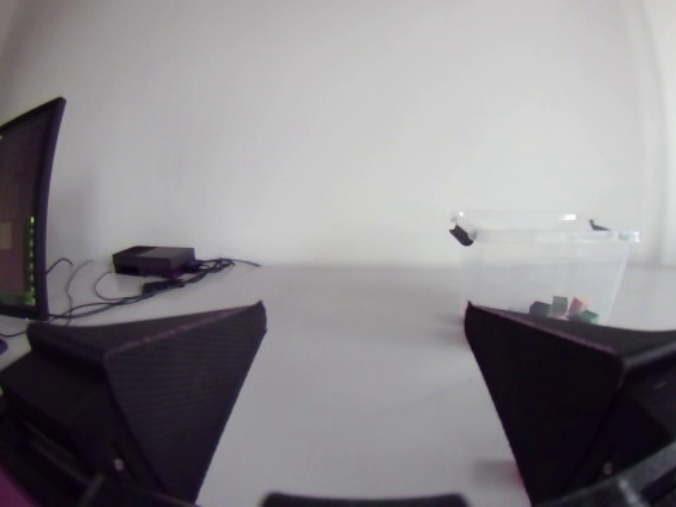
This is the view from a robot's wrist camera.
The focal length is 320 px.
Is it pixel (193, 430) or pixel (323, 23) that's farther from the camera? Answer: Pixel (323, 23).
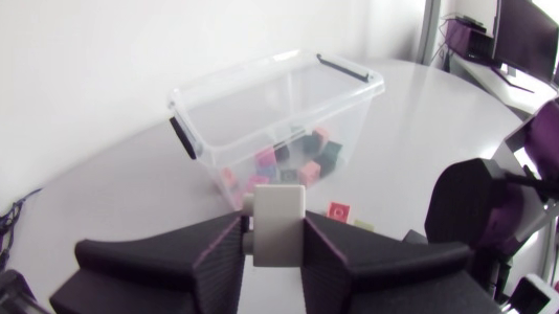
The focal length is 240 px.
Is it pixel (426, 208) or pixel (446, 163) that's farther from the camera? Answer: Pixel (446, 163).
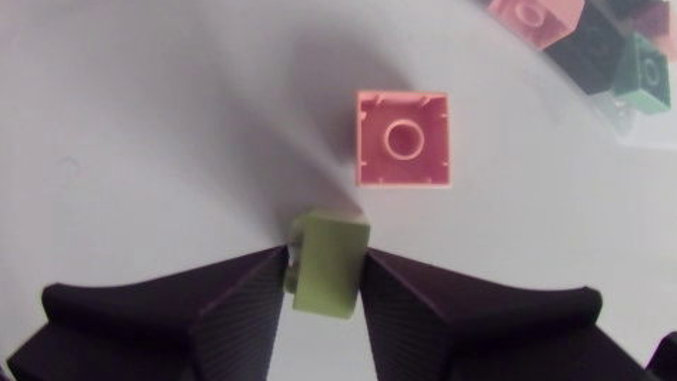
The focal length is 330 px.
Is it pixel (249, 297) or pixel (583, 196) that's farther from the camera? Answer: Pixel (583, 196).
